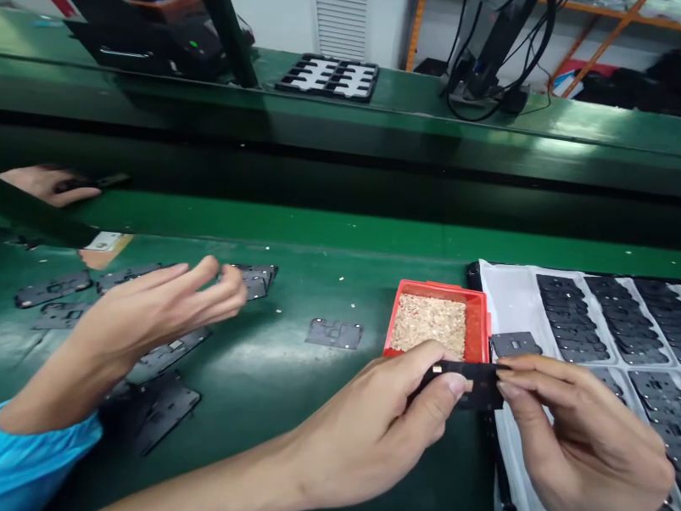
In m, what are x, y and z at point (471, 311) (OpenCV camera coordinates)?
(0.194, 0.109, 0.367)

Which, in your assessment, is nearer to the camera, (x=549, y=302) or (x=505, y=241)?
(x=549, y=302)

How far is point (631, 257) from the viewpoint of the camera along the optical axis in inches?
16.84

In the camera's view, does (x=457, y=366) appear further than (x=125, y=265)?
No

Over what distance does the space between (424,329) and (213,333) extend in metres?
0.278

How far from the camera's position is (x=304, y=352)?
14.53 inches

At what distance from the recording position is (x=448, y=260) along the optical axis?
0.439 m

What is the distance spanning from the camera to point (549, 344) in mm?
333

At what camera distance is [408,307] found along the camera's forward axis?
0.388 metres

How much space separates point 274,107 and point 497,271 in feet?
2.992

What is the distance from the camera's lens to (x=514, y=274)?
39.2 centimetres

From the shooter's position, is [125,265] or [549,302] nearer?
[549,302]

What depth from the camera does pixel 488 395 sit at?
0.590ft

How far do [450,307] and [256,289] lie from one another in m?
0.287

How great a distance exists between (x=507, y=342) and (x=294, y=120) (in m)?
1.205

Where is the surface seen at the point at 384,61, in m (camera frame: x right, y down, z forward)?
(0.331, -1.985, 1.885)

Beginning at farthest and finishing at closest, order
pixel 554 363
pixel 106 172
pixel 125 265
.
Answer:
pixel 106 172 > pixel 125 265 > pixel 554 363

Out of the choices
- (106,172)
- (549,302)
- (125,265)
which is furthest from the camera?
(106,172)

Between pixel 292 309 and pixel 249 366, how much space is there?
9.5 cm

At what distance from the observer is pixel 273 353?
14.64 inches

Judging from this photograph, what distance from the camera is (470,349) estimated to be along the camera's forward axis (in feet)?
1.120

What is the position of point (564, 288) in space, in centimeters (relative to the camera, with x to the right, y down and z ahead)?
(37.4, 7.5, 37.9)

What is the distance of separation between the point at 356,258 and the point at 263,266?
143 millimetres
